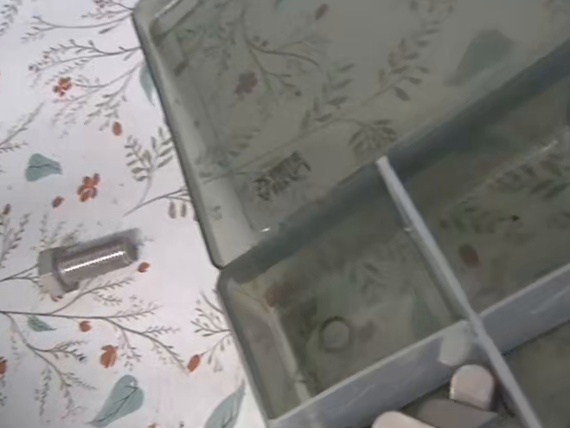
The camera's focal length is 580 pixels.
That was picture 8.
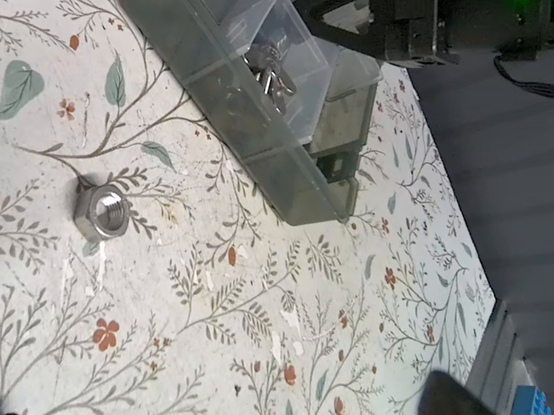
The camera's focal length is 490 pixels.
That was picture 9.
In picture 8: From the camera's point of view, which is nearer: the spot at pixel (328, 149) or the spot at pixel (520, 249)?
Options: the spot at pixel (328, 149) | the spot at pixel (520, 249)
the spot at pixel (520, 249)
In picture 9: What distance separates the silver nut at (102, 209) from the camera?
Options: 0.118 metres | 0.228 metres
0.228 metres
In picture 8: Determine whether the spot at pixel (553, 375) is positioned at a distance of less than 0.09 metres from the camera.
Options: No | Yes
No
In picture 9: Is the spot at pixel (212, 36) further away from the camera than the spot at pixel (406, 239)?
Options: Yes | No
No
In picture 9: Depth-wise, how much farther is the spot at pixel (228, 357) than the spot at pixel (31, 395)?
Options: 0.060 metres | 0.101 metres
0.101 metres
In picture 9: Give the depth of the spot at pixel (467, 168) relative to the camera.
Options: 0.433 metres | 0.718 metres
0.718 metres
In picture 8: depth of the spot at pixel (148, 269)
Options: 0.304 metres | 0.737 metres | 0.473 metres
0.304 metres
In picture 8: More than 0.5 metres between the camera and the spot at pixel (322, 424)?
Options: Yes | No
No
